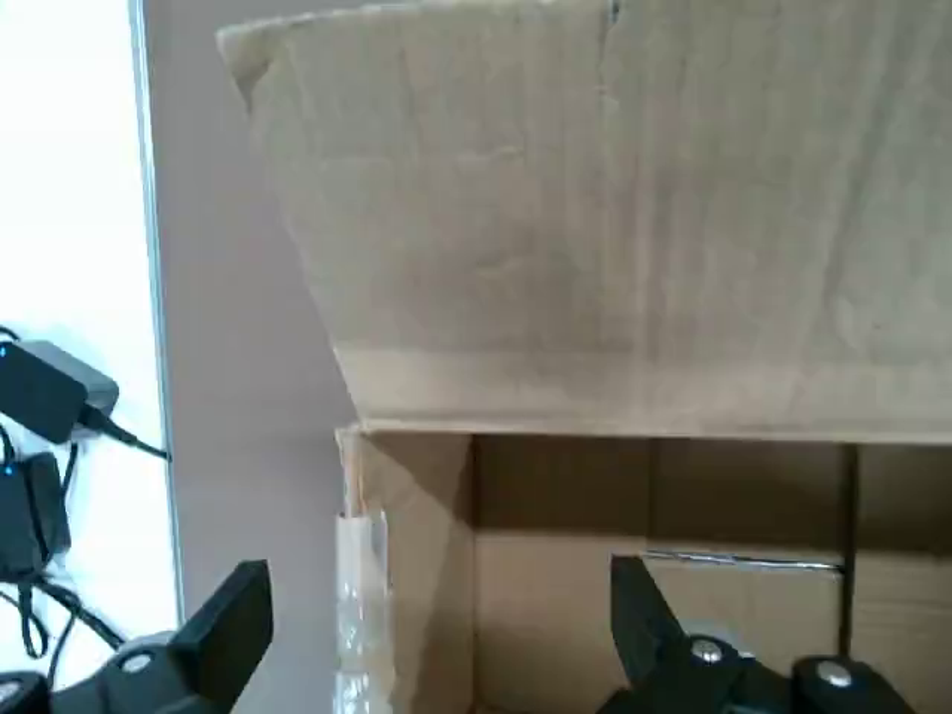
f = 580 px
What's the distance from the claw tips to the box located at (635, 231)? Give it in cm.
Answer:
9.8 cm
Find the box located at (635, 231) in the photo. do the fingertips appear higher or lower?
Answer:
lower
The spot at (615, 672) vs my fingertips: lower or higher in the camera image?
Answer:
lower
